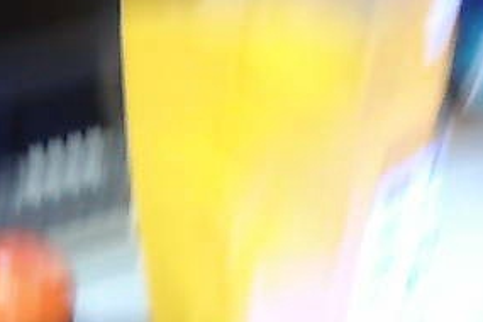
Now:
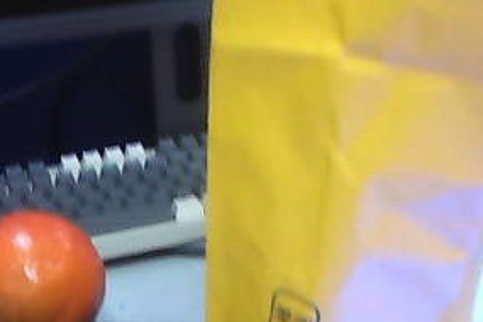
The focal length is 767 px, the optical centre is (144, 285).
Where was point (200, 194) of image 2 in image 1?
hidden
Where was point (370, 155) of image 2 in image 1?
[254, 247]
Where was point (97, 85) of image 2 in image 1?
[54, 82]
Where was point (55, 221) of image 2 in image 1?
[28, 250]
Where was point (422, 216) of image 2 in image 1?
[298, 285]
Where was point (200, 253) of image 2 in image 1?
hidden
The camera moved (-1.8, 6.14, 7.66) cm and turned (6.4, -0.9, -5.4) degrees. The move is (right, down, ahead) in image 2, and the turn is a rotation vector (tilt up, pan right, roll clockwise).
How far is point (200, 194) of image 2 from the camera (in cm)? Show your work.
In image 1: hidden, so can't triangulate
Depth by eye ≈ 59.7 cm
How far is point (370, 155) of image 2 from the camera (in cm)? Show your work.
In image 1: (254, 247)
Lens distortion: small
Corrected for the turn = (254, 247) rotated by (-6.4, 0.9, 5.4) degrees = (266, 344)
Disparity in y = 344 - 155 = 189 px
Pixels from centre = 344 - 285 = 59 px
Depth = (focal length × move down - pixels from centre × move ahead) / disparity = (767 × 6.14 - 59 × 7.66) / 189 = (4709.38 - 451.94) / 189 = 4257.44 / 189 = 22.5 cm
